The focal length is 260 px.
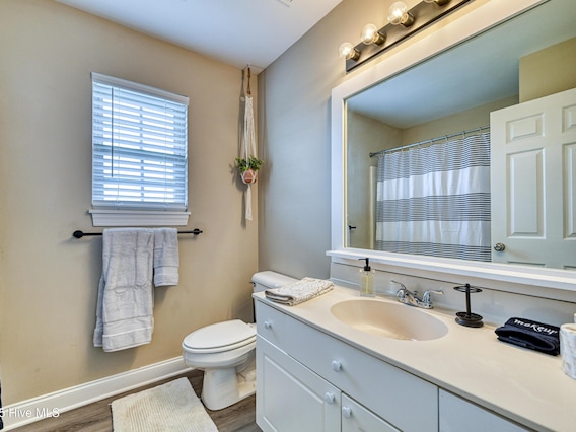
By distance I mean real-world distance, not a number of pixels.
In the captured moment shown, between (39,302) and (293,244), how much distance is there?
1.59m

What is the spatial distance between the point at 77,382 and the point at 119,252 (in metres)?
0.85

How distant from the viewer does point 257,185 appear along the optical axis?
7.81 ft

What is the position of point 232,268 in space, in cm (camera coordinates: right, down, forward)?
(-47, 45, 226)

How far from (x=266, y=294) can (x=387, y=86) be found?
1.24 meters

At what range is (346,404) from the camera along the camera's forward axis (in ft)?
2.85

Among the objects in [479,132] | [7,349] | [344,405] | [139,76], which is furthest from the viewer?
[139,76]

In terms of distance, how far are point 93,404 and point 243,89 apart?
255 centimetres

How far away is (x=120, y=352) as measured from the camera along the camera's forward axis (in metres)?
1.80

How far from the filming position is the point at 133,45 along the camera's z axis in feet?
6.11

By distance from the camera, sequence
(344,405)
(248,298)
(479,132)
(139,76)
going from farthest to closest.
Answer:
1. (248,298)
2. (139,76)
3. (479,132)
4. (344,405)

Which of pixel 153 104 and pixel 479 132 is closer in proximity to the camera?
pixel 479 132

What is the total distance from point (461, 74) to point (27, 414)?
287cm

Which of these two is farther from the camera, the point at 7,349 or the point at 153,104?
the point at 153,104

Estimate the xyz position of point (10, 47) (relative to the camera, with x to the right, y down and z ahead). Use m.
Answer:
(-1.56, -0.95, 1.51)

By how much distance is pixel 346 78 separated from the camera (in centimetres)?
155

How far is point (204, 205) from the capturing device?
2120 millimetres

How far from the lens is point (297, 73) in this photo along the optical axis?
1926mm

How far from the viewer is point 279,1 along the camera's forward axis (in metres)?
1.58

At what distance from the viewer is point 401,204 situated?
1.33 m

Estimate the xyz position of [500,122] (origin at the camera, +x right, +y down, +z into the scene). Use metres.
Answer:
(0.80, -0.35, 0.96)

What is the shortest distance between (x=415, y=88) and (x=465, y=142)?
0.38 metres

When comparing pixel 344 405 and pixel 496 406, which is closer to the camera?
pixel 496 406
